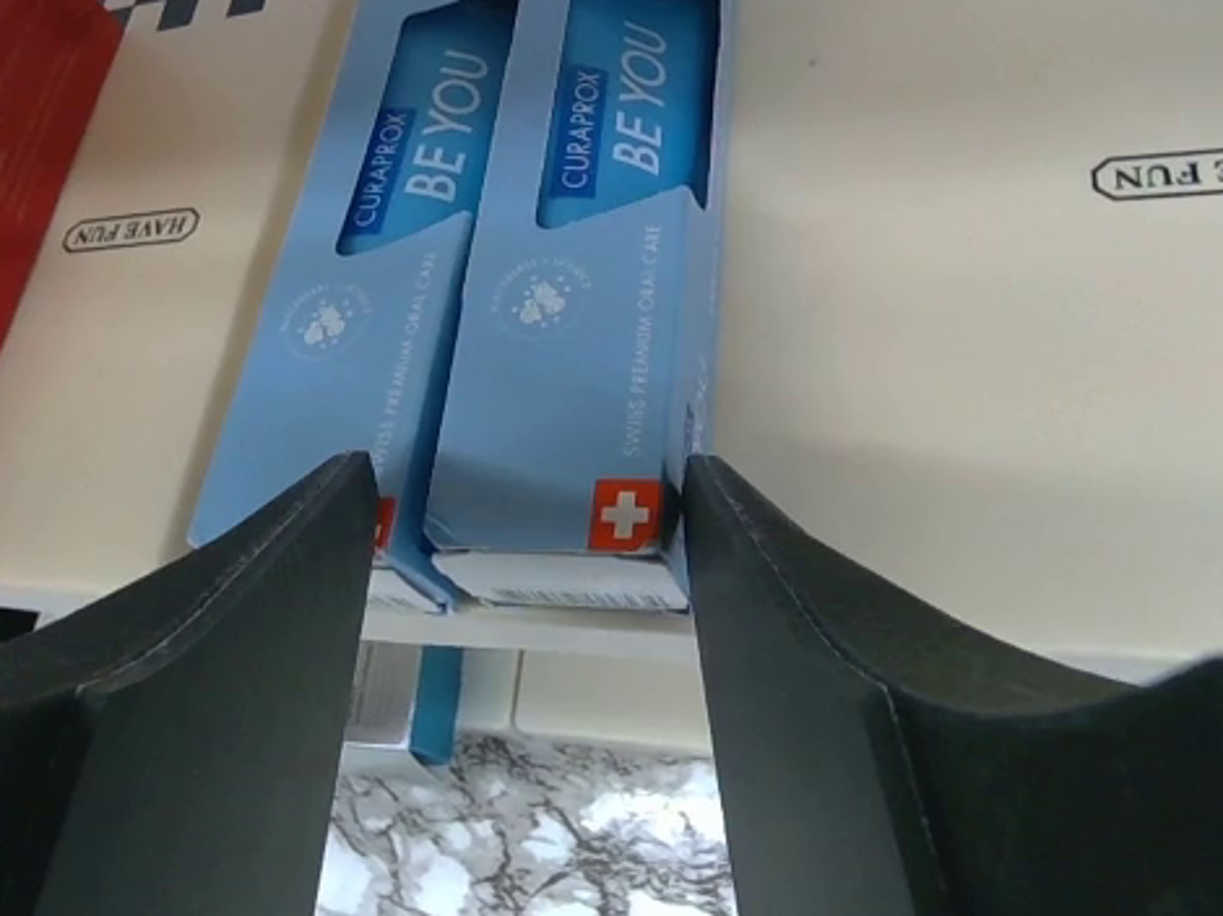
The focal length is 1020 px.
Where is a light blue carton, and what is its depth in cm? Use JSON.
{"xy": [586, 344], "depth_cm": 15.8}
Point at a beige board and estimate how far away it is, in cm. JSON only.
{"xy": [71, 495], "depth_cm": 21.5}
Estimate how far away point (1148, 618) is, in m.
0.147
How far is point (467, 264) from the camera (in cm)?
17.4
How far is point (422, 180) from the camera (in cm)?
18.8
